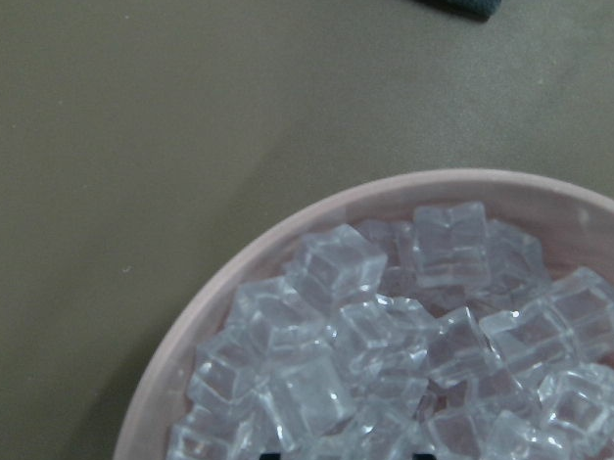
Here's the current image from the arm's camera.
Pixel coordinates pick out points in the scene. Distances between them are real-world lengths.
From the point at (49, 84) to the point at (264, 214) it is 12 cm.
As far as I can tell, the point at (49, 84) is 22 cm from the camera.
Measured from the camera, the point at (579, 188) is 23 cm away.
